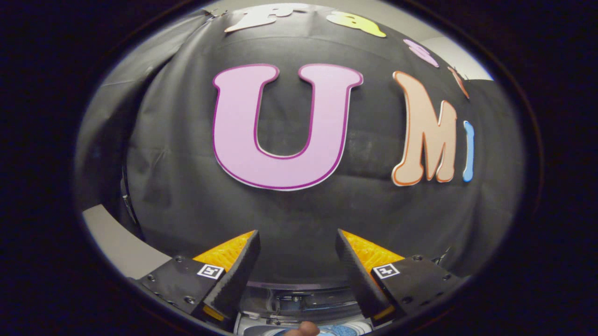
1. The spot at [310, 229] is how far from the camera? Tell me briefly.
Close to 11.9 in.
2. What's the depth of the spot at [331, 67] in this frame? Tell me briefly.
That's 8.9 in.
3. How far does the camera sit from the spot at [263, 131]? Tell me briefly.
Roughly 10.4 in.
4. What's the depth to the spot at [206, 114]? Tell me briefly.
Maybe 10.3 in.
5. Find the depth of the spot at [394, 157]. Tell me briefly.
Looks like 10.5 in.
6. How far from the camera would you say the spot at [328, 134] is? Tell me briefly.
I'd say 10.0 in.
